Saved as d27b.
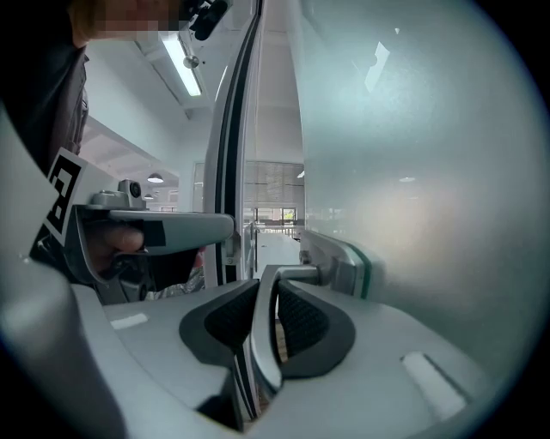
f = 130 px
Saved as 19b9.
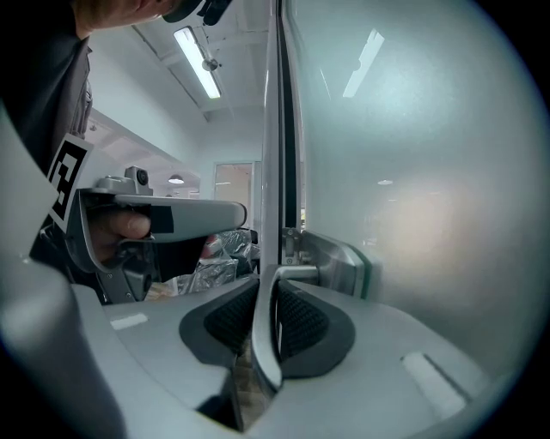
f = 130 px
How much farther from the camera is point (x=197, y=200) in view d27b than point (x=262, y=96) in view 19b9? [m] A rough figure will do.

0.7 m

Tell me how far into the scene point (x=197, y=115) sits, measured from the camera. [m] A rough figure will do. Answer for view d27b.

~2.6 m

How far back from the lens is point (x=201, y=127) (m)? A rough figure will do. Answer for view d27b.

~2.7 m

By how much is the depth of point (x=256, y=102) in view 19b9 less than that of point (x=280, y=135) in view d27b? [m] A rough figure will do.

0.8 m

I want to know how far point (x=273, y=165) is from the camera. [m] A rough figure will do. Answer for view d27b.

~3.3 m

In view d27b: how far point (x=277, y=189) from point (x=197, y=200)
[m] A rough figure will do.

~2.1 m

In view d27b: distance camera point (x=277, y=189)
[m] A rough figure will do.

~3.3 m

